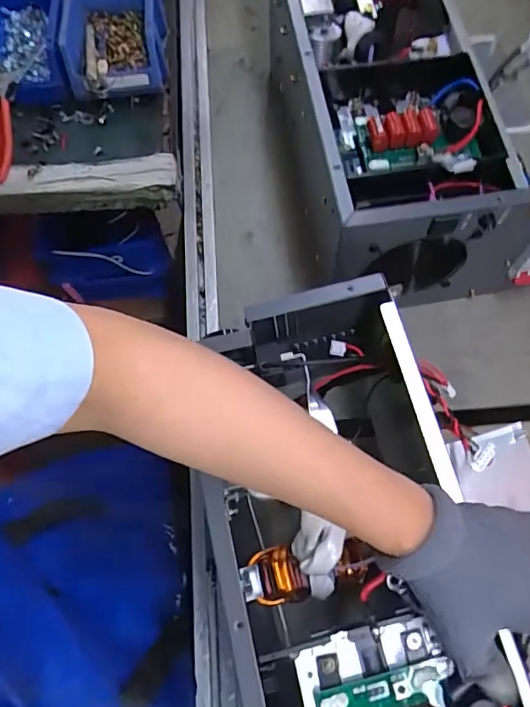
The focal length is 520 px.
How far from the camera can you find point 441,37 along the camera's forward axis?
0.55 m

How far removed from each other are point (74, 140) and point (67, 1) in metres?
0.20

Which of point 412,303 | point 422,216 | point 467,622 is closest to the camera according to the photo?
point 467,622

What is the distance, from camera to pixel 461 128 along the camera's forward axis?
0.51 metres

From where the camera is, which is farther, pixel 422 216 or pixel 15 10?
pixel 15 10

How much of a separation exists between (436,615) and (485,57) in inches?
25.86

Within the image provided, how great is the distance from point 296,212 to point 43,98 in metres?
0.39

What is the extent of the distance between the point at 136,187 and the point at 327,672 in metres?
0.59

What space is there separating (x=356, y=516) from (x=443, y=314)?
16.11 inches

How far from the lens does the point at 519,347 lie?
0.61 metres

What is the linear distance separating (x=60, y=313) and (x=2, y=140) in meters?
0.55

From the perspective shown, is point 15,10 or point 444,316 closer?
point 444,316

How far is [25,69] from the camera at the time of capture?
2.411 feet

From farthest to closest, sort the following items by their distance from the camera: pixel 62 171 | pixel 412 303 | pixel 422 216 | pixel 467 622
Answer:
pixel 62 171
pixel 412 303
pixel 422 216
pixel 467 622

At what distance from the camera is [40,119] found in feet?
2.41

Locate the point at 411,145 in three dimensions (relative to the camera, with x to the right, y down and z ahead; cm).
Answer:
(15.0, -21.1, 51.8)

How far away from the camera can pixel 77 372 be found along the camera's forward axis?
0.815 feet

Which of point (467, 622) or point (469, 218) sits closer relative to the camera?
point (467, 622)

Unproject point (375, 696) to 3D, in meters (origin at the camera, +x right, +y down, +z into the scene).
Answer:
(0.078, 0.239, 0.356)

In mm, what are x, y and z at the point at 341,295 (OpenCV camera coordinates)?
(65, -49, 429)

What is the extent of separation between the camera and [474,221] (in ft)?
1.59

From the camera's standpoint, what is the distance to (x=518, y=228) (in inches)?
19.71

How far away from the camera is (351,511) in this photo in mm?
293
